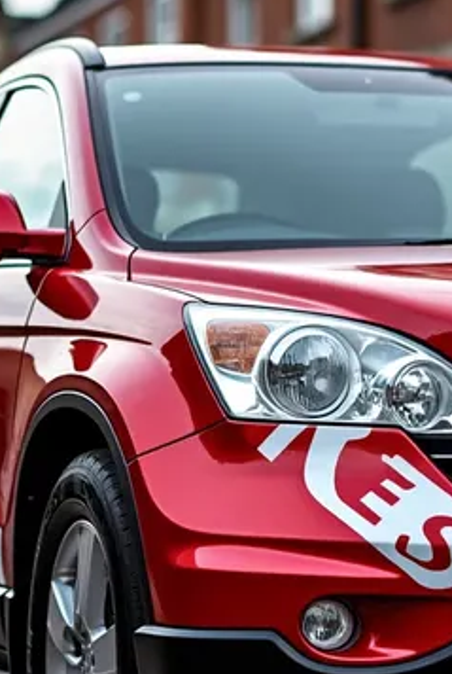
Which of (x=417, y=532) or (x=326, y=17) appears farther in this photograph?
(x=326, y=17)

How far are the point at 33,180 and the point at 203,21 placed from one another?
3252cm

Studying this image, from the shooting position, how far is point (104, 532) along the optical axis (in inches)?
204

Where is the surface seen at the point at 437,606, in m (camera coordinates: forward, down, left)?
(4.70, 0.48, -0.38)

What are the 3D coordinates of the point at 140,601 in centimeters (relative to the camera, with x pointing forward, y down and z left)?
(499, 50, 16)

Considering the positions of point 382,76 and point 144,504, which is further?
point 382,76

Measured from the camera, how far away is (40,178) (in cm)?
643

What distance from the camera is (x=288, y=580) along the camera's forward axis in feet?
15.5

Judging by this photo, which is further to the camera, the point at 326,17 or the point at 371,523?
the point at 326,17

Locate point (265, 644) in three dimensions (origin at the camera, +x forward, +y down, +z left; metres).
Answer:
(4.75, 0.55, -0.07)

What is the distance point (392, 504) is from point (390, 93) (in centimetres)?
216

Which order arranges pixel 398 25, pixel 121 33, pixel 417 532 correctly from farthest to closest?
1. pixel 121 33
2. pixel 398 25
3. pixel 417 532

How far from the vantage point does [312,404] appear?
486 centimetres

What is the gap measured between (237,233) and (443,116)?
3.47ft

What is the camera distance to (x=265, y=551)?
188 inches

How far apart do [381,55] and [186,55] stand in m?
0.61

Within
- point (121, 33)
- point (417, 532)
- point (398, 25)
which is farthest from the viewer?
point (121, 33)

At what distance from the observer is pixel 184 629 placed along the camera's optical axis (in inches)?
190

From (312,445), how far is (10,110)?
2.41 meters

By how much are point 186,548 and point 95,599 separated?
1.93ft

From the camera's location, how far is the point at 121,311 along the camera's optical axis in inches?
213

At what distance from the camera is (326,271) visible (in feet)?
17.0

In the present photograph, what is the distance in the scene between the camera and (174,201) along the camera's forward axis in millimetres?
6086
